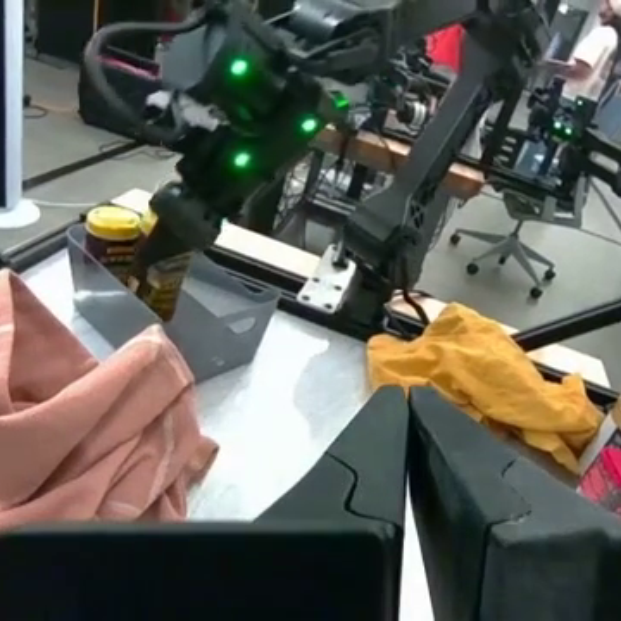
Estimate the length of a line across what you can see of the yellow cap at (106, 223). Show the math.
Real size ~ 4.8 cm
Endpoints: (87, 223), (140, 223)
Size in pixels = 140 - 87 = 53 px
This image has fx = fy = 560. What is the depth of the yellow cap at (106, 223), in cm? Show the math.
Distance from the camera = focal length * real size / size in pixels = 560 * 4.8 / 53 = 50.7 cm
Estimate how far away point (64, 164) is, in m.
2.977
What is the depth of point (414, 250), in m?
0.645
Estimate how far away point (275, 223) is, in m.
2.457
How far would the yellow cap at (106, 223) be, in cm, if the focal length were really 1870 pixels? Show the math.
Distance from the camera = focal length * real size / size in pixels = 1870 * 4.8 / 53 = 169.4 cm
